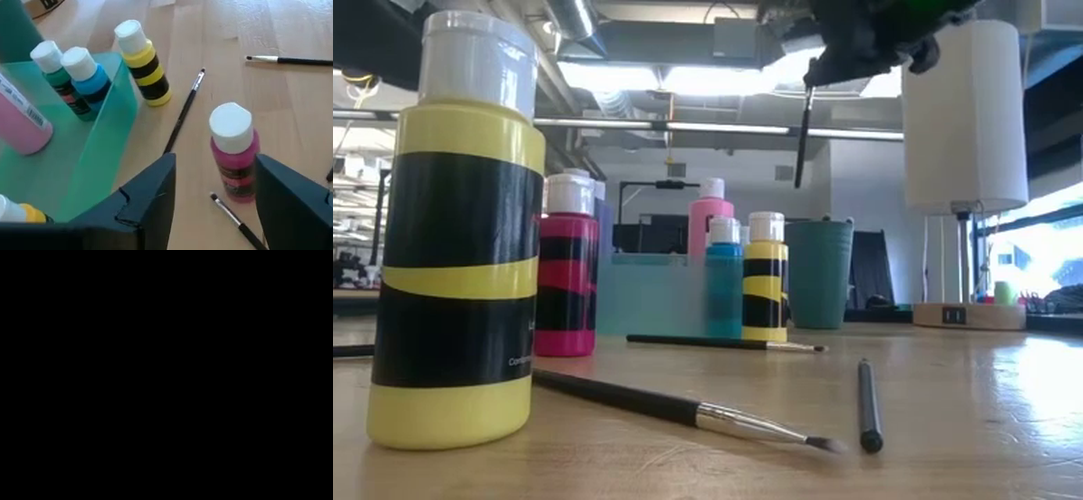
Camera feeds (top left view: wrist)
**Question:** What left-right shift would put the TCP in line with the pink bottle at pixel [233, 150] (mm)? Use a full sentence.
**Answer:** The lateral move that lines the hand up with the pink bottle at pixel [233, 150] is 20 mm right.

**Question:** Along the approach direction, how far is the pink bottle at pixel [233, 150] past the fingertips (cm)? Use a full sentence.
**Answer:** The forward offset of the pink bottle at pixel [233, 150] from the gripper's fingertips along the approach axis is 7.3 cm.

